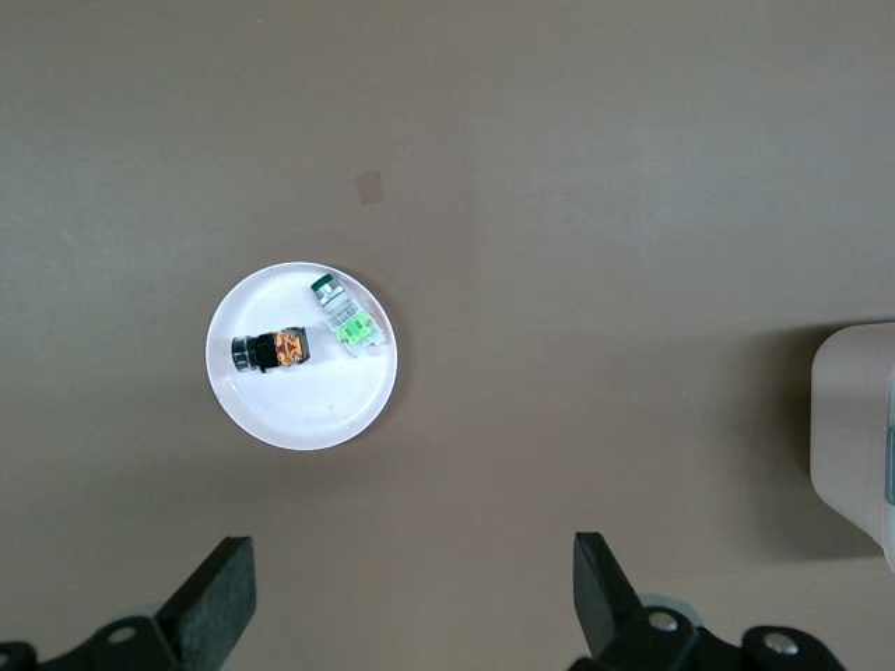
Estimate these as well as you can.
I'm about to grab the white plate at x=315, y=404. How wide is it?
7.3 in
